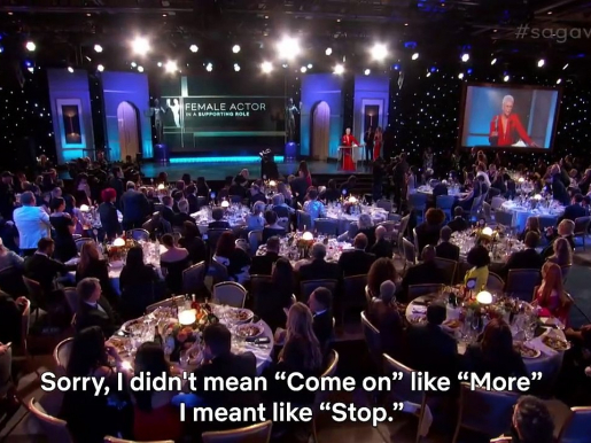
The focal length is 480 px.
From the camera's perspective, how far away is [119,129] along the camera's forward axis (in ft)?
63.7

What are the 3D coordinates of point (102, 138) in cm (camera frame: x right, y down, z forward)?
(-740, -320, 1831)

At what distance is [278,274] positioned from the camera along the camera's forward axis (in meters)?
5.10

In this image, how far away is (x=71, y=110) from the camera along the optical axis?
17.9m

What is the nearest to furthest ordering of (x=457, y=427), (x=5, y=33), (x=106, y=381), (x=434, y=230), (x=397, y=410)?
1. (x=106, y=381)
2. (x=457, y=427)
3. (x=397, y=410)
4. (x=434, y=230)
5. (x=5, y=33)

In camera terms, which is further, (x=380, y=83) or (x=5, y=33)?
(x=380, y=83)

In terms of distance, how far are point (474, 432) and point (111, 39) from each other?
39.4ft

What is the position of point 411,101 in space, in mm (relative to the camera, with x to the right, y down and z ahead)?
(4269, -4421, 17677)

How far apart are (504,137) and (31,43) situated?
620 inches

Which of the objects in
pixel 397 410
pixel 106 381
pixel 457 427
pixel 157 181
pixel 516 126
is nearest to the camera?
pixel 106 381

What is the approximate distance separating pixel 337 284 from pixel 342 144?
12507 mm

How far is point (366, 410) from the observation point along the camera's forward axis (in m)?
4.82

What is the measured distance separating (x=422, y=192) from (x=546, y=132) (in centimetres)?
924

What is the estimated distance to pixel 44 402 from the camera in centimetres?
425

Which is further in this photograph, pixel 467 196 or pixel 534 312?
pixel 467 196

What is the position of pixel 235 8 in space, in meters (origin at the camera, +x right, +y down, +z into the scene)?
(-1.33, -4.74, 10.64)

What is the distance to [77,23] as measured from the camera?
39.4 ft

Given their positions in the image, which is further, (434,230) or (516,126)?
(516,126)

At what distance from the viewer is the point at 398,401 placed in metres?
4.66

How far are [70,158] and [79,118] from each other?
1.58m

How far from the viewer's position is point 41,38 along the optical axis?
12.6 metres

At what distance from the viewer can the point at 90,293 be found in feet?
14.1

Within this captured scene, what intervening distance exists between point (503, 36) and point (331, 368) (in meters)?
13.3
